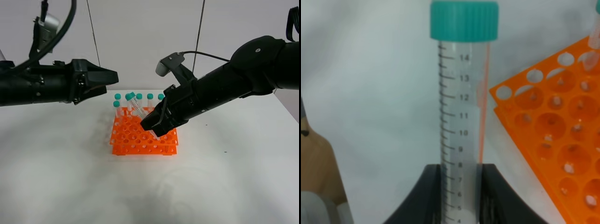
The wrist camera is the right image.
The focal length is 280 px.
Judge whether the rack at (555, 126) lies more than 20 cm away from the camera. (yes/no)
Yes
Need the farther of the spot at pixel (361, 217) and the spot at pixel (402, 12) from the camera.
The spot at pixel (402, 12)
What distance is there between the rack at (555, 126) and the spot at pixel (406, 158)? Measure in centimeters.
Roughly 17.7 cm
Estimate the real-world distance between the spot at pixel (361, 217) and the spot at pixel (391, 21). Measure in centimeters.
Roughly 26.3 cm
